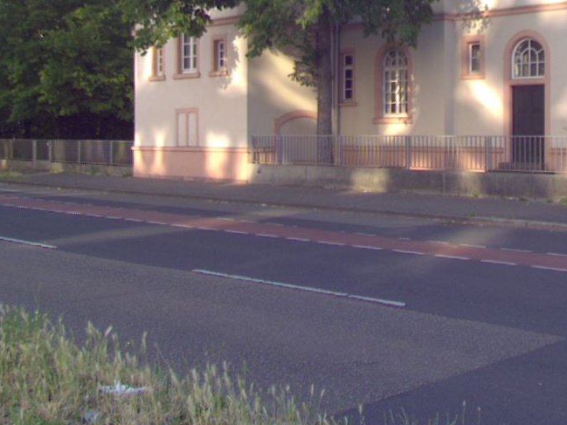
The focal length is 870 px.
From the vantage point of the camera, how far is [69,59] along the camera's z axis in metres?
32.7

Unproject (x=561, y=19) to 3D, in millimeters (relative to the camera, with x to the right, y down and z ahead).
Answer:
(7307, -4902, 22073)

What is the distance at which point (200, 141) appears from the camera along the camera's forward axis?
88.2ft

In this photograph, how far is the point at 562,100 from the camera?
22.2 metres

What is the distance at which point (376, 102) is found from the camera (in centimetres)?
2653

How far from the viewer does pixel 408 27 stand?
2186 centimetres

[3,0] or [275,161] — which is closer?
[275,161]

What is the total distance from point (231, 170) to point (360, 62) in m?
5.22

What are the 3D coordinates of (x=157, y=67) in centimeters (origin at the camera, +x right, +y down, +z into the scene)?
(-410, -462, 2870)

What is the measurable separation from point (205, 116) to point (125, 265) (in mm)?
16539

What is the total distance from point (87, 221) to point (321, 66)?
33.6 ft

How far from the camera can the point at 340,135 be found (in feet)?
91.0

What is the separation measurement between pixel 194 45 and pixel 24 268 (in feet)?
58.1

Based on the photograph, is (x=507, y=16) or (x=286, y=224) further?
(x=507, y=16)

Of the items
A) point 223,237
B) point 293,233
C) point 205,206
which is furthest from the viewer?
point 205,206

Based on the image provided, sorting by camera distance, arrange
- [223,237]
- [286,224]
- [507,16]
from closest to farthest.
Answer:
[223,237]
[286,224]
[507,16]

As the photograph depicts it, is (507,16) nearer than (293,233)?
No

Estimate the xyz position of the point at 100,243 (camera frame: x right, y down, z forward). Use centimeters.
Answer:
(-255, 39, 1270)

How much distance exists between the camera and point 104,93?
113ft

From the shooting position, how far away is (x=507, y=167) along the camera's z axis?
23.1 metres

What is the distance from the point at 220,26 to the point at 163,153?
4724 mm

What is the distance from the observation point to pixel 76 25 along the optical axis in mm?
35392

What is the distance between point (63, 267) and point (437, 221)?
8342 millimetres
